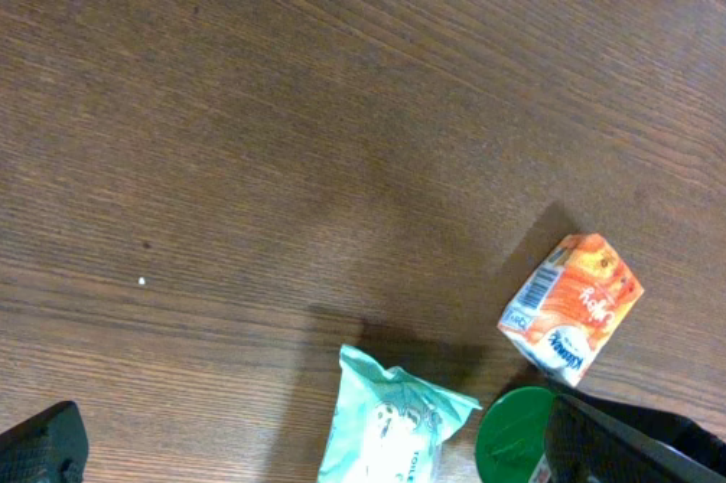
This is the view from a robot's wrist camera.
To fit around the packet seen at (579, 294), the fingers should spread 5.6 centimetres.
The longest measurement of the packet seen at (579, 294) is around 8.1 centimetres.
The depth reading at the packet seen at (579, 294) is 26.0 centimetres.
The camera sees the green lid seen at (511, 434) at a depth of 25.6 centimetres.
